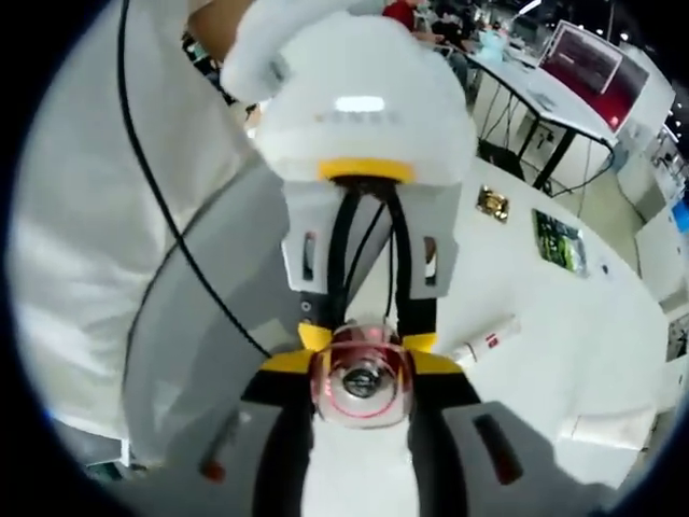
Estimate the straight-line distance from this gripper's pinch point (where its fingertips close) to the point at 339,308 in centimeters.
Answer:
3.2

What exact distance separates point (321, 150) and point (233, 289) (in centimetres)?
20.0

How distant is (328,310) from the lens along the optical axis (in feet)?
0.399

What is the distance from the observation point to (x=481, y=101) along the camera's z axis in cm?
125.6

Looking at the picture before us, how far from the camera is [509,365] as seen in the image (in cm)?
22.4

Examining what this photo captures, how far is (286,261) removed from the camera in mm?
119

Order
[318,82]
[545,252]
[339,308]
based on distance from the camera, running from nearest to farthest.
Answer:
[318,82] < [339,308] < [545,252]

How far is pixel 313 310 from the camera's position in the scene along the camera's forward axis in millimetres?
121

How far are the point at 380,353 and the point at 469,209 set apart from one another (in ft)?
1.042

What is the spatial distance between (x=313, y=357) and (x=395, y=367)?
3.8 centimetres

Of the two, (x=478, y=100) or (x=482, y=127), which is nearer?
(x=478, y=100)

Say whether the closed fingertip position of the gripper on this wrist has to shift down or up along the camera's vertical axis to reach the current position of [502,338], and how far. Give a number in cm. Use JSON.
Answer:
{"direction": "down", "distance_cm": 4.8}

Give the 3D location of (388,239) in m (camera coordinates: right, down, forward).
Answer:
(0.040, -0.018, 0.316)

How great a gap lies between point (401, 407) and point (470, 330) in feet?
0.705

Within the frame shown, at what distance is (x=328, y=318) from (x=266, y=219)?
0.466 feet

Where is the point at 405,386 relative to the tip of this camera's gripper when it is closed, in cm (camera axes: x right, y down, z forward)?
(0.8, 0.1, -4.5)

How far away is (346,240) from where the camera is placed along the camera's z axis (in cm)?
12.2

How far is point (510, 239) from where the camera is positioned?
307mm

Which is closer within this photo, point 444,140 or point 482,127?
point 444,140

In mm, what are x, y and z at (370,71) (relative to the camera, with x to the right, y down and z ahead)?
(2, -38, 36)

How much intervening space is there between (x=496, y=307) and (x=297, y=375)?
0.928 feet

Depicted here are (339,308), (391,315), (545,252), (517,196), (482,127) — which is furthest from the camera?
(482,127)

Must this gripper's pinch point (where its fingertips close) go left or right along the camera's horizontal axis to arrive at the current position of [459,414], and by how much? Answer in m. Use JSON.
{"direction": "right", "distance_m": 0.018}

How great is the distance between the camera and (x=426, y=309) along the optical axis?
11.4 cm

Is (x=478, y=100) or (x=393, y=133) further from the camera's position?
(x=478, y=100)

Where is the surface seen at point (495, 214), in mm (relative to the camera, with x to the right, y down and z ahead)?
(229, -63, 329)

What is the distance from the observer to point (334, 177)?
5.7 cm
